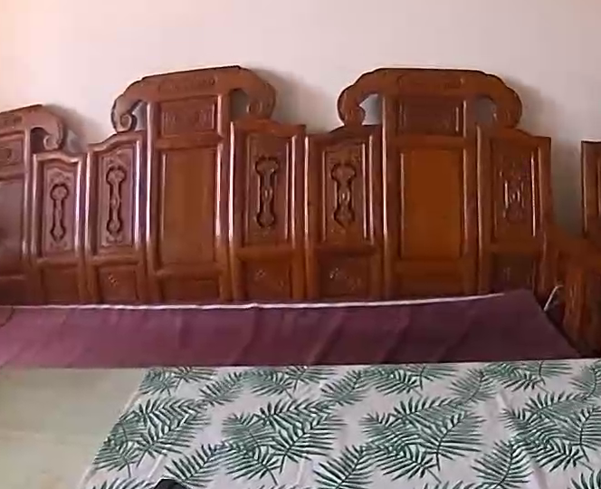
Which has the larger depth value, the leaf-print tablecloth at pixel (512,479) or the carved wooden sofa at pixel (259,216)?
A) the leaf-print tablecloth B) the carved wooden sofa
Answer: B)
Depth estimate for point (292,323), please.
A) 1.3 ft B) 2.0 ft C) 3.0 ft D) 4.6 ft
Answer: D)
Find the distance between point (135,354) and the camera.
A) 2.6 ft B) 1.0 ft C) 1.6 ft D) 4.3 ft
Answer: D)
